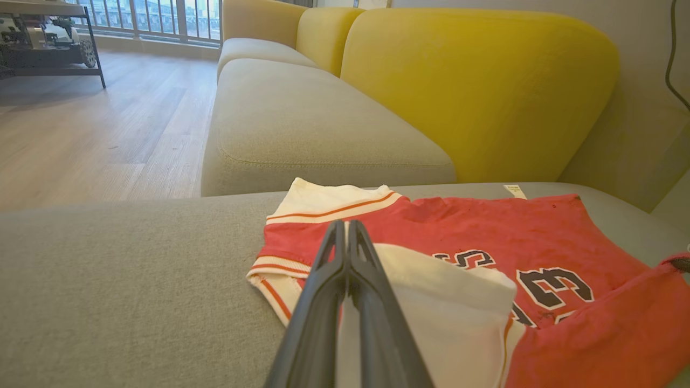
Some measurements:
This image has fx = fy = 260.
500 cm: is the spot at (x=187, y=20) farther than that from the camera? Nope.
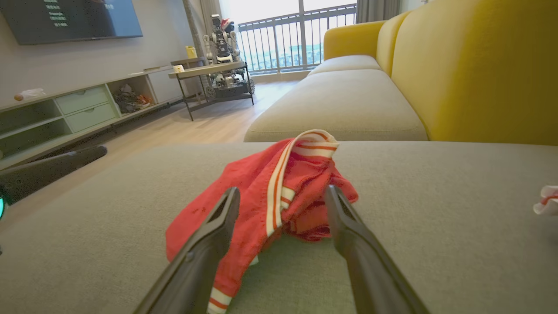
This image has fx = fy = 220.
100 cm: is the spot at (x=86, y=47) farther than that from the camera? Yep.
